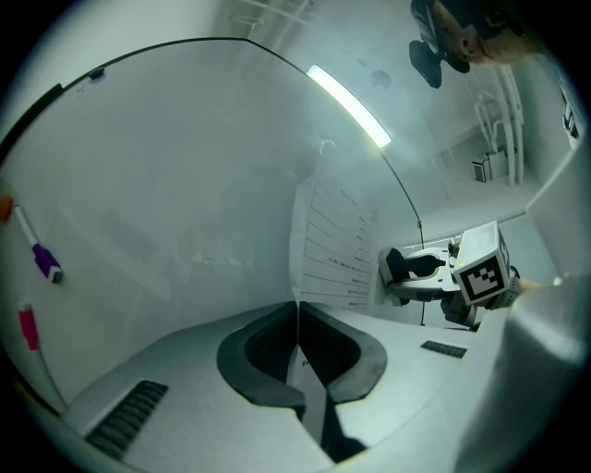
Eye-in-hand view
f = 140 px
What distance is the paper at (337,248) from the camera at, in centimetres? approximately 17.9 cm
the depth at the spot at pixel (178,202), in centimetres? approximately 8.6 cm
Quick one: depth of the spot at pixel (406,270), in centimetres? approximately 23.8 cm
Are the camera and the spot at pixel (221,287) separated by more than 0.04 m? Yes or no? yes
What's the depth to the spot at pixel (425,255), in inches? approximately 8.2 in
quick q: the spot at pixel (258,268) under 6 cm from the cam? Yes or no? no
